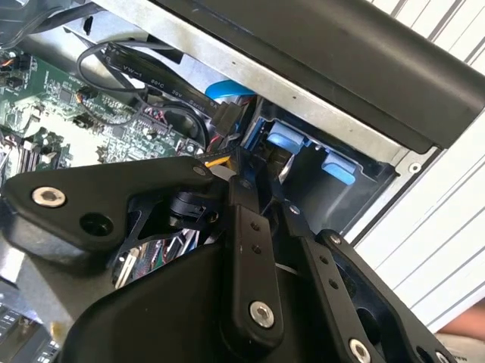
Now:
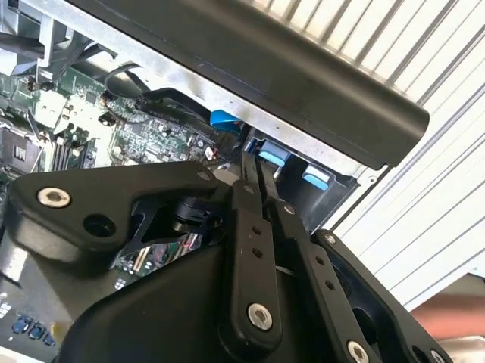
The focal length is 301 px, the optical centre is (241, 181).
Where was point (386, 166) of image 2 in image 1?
[435, 148]
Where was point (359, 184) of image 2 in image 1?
[398, 174]
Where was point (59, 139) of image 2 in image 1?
[27, 143]
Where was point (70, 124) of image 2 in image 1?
[42, 128]
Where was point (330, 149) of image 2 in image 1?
[362, 126]
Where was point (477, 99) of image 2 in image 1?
out of view
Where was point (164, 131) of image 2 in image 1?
[148, 135]
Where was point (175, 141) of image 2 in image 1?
[161, 146]
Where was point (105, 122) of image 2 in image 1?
[81, 124]
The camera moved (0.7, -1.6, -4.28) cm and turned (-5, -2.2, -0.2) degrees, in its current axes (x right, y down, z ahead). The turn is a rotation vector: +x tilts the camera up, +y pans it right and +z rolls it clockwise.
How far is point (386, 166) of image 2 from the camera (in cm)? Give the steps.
In image 1: (435, 148)
Lens distortion: small
Without the rotation = (435, 148) rotated by (5, 2.2, 0.2) degrees = (455, 121)
Disparity in x = 455 - 386 = 69 px
Pixels from centre = 455 - 241 = 214 px
Depth = (focal length * move right - pixels from centre * move ahead) / disparity = (301 * 0.7 - 214 * (-4.28)) / 69 = (210.7 - (-915.92)) / 69 = 1126.62 / 69 = 16.3 cm
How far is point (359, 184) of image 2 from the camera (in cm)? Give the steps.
In image 1: (398, 174)
Lens distortion: small
Without the rotation = (398, 174) rotated by (5, 2.2, 0.2) degrees = (414, 148)
Disparity in x = 414 - 359 = 55 px
Pixels from centre = 414 - 241 = 173 px
Depth = (focal length * move right - pixels from centre * move ahead) / disparity = (301 * 0.7 - 173 * (-4.28)) / 55 = (210.7 - (-740.44)) / 55 = 951.14 / 55 = 17.3 cm
